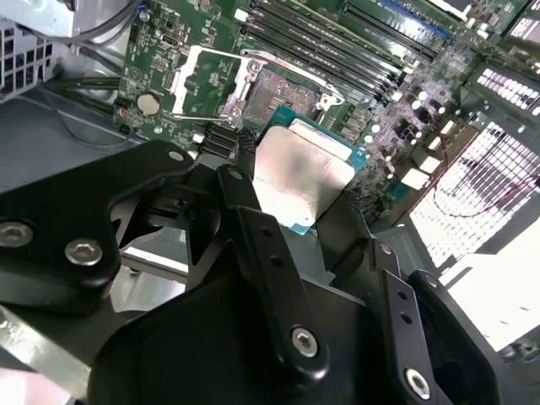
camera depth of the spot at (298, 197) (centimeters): 15.2
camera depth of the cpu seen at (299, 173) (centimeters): 14.4
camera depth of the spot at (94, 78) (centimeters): 31.4
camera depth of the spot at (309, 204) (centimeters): 15.4
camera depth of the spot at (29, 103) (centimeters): 30.8
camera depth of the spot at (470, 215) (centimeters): 26.9
